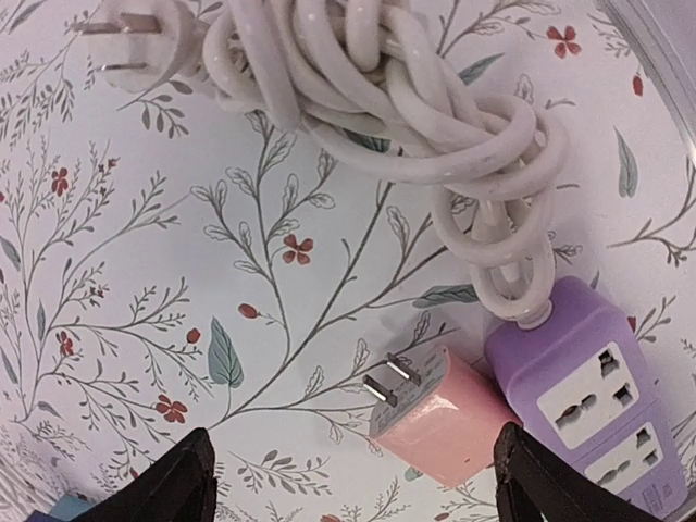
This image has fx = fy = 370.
**Pushing the purple power strip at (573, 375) away from the plug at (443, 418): left or right, camera view?**
right

**Suppose a calibration error shifted a marker from the plug to the purple power strip. In which direction is the shift, right or left?**
right

